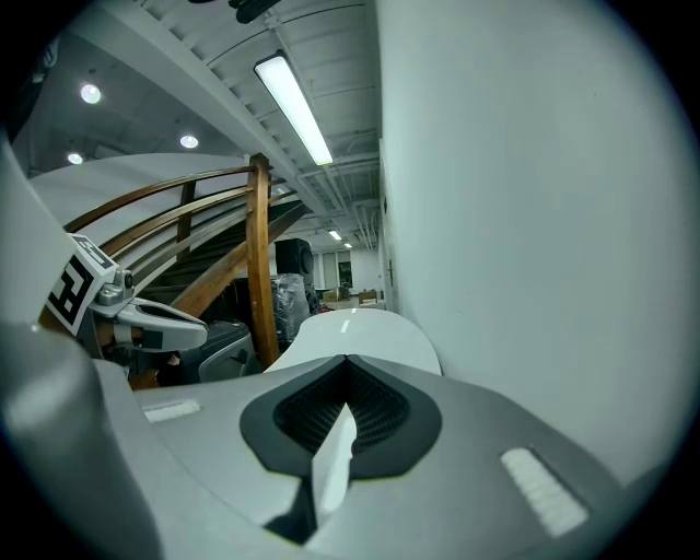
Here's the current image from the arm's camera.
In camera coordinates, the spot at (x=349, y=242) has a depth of three hundred eighty-eight centimetres.
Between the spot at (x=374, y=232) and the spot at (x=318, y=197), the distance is one hundred fifty-nine centimetres.
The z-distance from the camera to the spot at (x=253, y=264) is one hundred thirty-four centimetres.
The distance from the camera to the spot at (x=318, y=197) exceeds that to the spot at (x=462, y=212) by two hundred thirty-five centimetres.
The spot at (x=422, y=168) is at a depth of forty-four centimetres.
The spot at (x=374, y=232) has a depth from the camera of three hundred seventy-four centimetres.
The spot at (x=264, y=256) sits one hundred thirty-nine centimetres from the camera.
